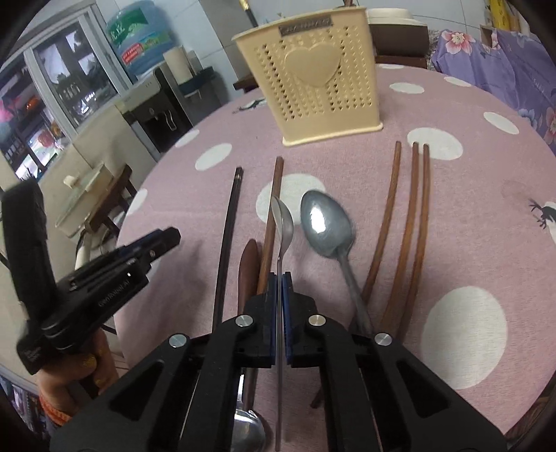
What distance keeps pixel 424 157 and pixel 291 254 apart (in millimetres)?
164

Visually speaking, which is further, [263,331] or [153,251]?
[153,251]

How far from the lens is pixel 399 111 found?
24.0cm

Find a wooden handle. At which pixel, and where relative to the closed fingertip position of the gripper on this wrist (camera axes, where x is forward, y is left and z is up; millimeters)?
(248, 264), offset (28, 23, 6)

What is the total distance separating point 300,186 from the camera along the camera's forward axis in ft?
0.68

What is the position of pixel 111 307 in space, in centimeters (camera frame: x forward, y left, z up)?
(8.5, 9.3, -4.6)

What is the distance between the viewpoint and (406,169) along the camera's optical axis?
174 millimetres

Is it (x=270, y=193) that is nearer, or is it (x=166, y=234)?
(x=166, y=234)

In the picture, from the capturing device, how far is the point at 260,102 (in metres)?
0.43

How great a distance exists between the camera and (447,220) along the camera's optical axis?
0.13 m

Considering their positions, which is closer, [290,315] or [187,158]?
[290,315]

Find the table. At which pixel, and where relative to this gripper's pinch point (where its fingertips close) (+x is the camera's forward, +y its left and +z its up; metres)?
[434,226], offset (0.002, -0.118, 0.035)

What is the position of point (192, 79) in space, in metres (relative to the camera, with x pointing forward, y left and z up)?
(0.664, 0.347, 0.582)

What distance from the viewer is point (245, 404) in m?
0.10

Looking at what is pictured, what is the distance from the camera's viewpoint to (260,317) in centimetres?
8.4

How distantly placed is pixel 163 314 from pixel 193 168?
0.786 ft

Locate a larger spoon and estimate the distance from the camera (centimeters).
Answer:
[325,223], 14.7 centimeters

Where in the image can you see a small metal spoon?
(283,223)

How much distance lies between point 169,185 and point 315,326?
1.100 feet

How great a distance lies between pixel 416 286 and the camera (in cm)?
11.3

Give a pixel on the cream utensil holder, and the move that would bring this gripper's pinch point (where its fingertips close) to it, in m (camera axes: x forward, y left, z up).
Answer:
(313, 87), offset (0.065, -0.036, 0.184)
